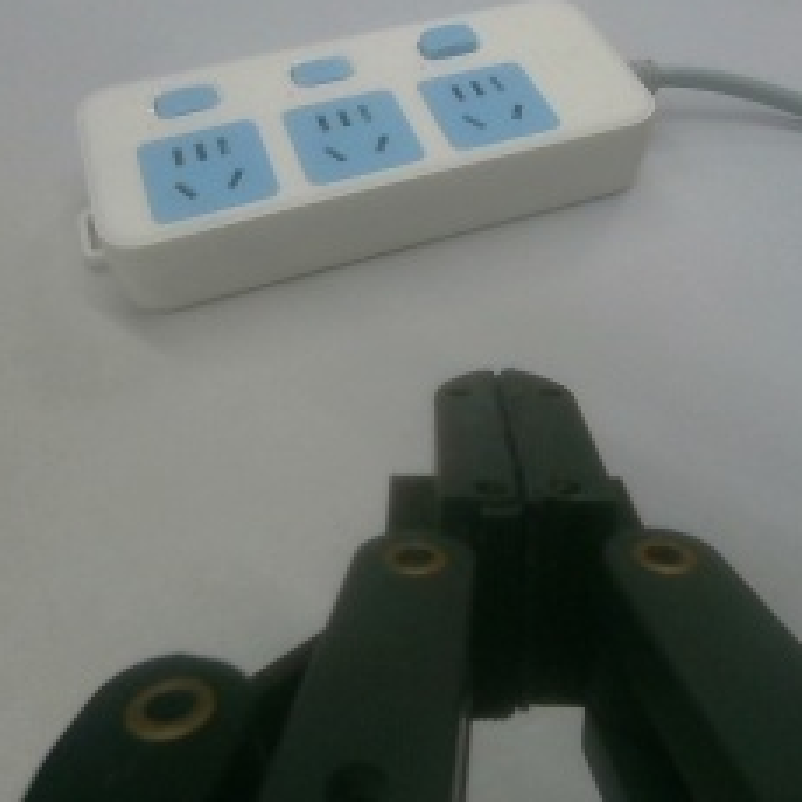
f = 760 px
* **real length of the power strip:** 0.165 m
